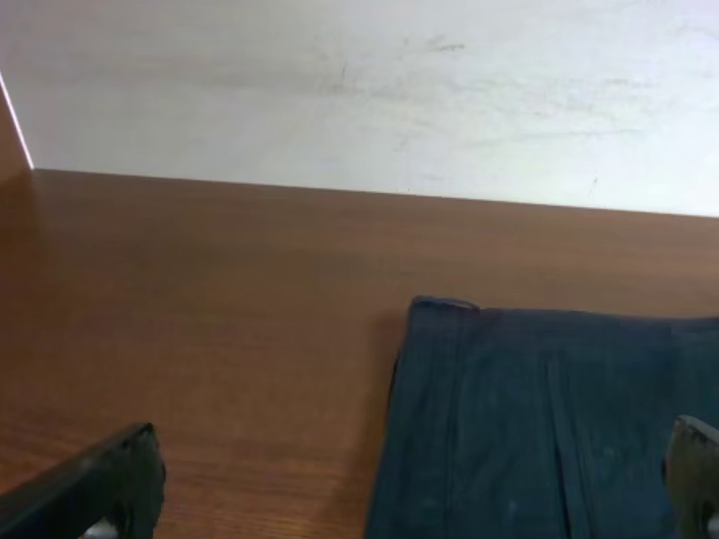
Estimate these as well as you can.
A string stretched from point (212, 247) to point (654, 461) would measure 43 centimeters.
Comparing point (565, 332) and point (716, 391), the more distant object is point (565, 332).
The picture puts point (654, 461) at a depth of 29 centimeters.
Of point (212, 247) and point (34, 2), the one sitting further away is point (34, 2).
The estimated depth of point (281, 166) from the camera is 66 centimeters.
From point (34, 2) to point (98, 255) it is 33 centimeters.
